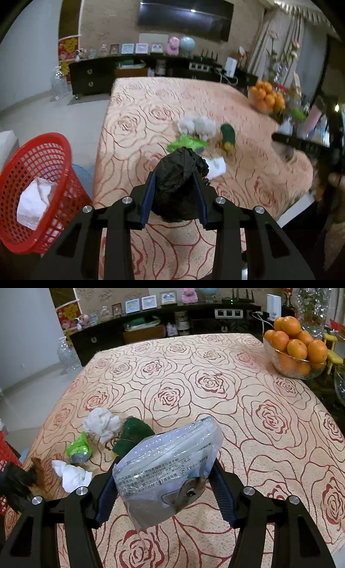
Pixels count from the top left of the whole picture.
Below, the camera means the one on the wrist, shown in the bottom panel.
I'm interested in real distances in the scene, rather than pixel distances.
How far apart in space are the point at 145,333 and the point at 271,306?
112.7 cm

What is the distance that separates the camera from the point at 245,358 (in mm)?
388

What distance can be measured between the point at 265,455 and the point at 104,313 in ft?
5.07

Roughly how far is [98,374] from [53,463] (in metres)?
0.32

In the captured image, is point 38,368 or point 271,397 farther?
point 38,368

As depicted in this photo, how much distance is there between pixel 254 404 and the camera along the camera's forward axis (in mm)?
267

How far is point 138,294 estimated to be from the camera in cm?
122.3

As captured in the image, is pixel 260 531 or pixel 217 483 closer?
pixel 260 531

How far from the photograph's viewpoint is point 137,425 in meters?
0.22

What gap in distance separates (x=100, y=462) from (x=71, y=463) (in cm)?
5.7

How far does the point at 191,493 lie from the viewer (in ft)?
0.33

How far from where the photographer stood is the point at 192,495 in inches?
4.05

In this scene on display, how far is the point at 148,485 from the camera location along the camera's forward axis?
0.09m

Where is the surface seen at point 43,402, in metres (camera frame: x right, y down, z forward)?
(-1.274, -0.242, 1.252)

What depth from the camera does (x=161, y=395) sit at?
1.048ft

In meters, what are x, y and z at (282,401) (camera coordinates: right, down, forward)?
(0.212, -0.048, 0.261)

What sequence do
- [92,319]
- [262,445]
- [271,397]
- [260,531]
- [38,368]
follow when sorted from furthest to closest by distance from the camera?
[38,368] → [92,319] → [271,397] → [262,445] → [260,531]
